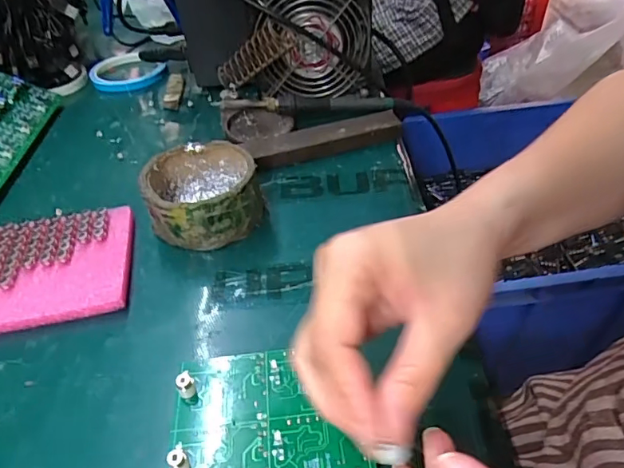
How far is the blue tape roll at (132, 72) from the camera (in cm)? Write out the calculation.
Endpoints: (90, 80), (166, 65)
Actual size ≈ 9.5 cm
Size in the image = √((166 − 90)² + (80 − 65)²) = 77 px
Focal length ≈ 490 px
Distance from the camera = focal length × actual size ÷ size in the image = 490 × 9.5 ÷ 77 = 60.5 cm
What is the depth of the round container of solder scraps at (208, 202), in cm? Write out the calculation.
Endpoints: (140, 192), (262, 193)
Actual size ≈ 9.7 cm
Size in the image = √((262 − 140)² + (193 − 192)²) = 122 px
Distance from the camera = focal length × actual size ÷ size in the image = 490 × 9.7 ÷ 122 = 39.0 cm
